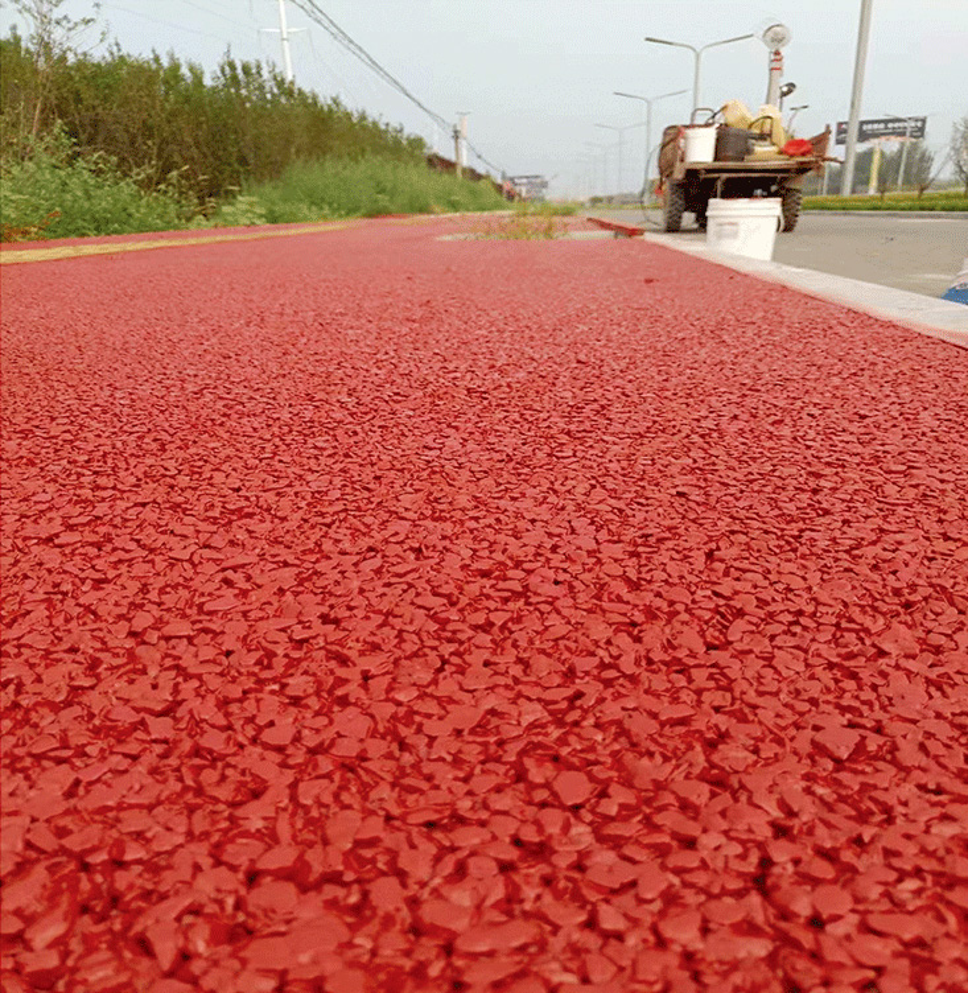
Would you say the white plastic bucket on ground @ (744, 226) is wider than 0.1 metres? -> yes
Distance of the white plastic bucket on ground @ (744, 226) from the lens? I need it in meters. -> 4.34 metres
